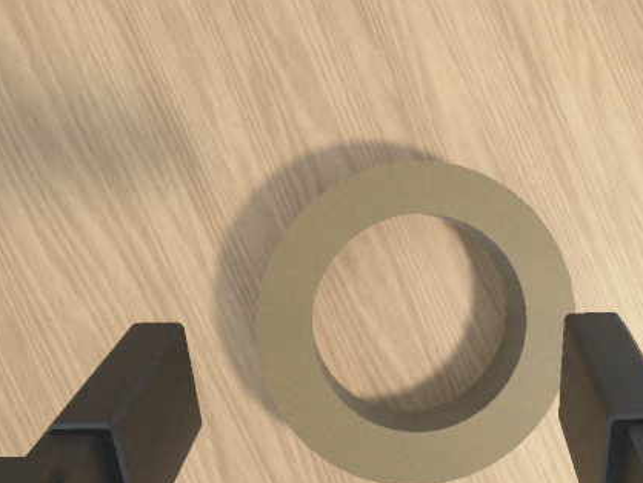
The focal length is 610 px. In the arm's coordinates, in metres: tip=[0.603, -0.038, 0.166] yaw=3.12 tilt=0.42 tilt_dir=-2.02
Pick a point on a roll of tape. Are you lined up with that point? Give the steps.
Roll of tape: at (459, 420)
Where the gripper would land: (342, 291)
Offset right in the image ≈ 0.038 m
Offset up in the image ≈ -0.045 m
Image right, in the arm's axes = (cos(yaw), sin(yaw)) = (cos(3.12), sin(3.12)) = (-1.000, 0.022)
Image up, in the arm's axes = (-sin(yaw), cos(yaw)) = (-0.022, -1.000)
Move = offset right × image right + offset up × image up = 0.038 × (-1.000, 0.022) + (-0.045) × (-0.022, -1.000) = (-0.037, 0.046) m
Target = tip + move = (0.603, -0.038) + (-0.037, 0.046) = (0.566, 0.008) m
Distance to move = √((-0.037)² + 0.046²) = 0.059 m
Lined up (within 0.02 m)? 0.059 ≥ 0.02, so no
